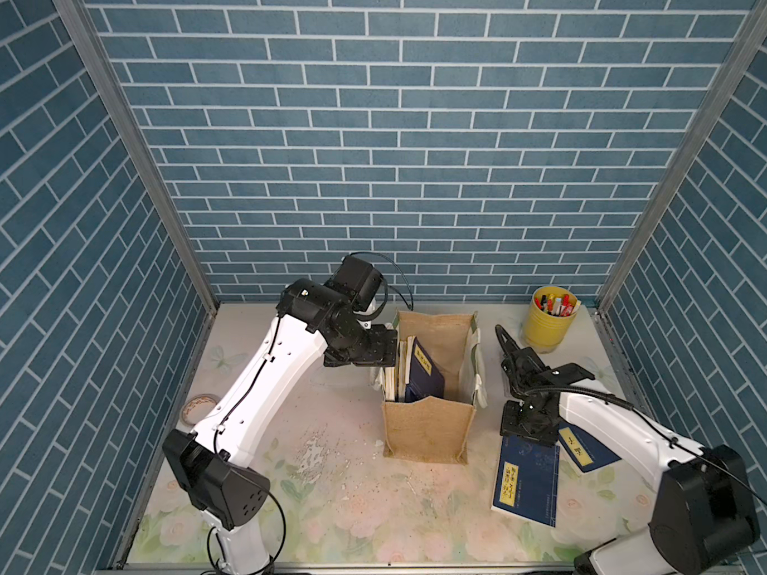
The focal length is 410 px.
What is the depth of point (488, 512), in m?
0.850
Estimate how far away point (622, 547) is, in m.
0.589
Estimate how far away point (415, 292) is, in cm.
125.5
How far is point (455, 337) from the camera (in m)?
0.925
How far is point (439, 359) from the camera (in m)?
1.000
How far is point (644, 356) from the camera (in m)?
1.088
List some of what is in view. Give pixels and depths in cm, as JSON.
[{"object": "yellow pen holder cup", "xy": [553, 309], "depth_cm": 106.5}]
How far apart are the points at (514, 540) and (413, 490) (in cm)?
22.3
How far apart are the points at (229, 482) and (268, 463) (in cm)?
51.3
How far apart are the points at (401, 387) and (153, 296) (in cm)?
62.8
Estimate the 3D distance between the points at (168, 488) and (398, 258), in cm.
79.0
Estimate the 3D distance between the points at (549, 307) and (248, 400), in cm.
83.3
